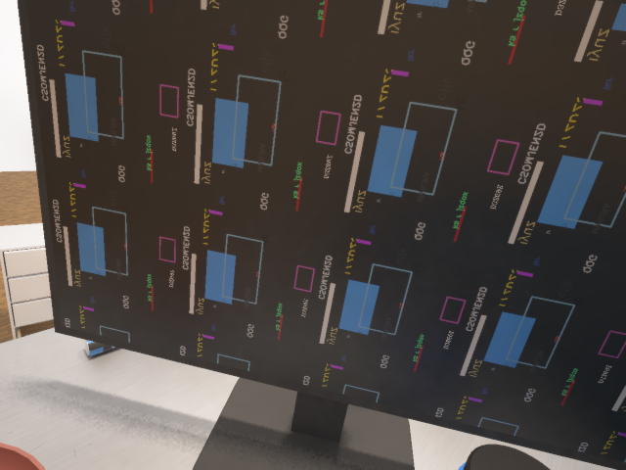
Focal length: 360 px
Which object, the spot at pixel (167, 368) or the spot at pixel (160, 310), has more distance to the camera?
My answer is the spot at pixel (167, 368).
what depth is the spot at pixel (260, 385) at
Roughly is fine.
Somewhere near 0.46 m.
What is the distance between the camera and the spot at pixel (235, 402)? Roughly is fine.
It's roughly 0.42 m from the lens.
